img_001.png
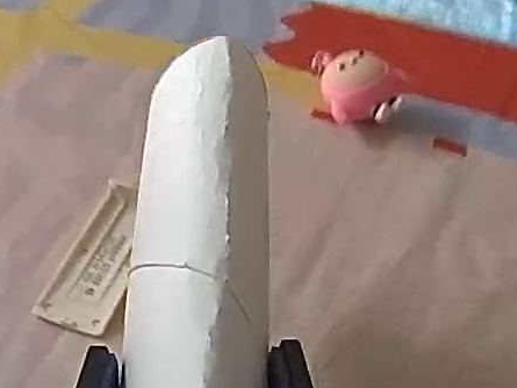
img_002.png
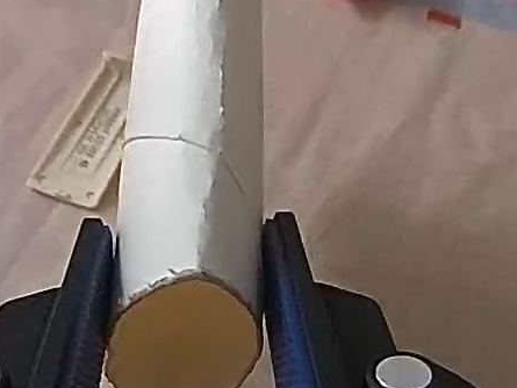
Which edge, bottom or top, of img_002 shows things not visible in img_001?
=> bottom
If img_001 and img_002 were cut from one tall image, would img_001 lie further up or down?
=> up
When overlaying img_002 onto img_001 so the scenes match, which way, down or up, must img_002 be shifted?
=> down
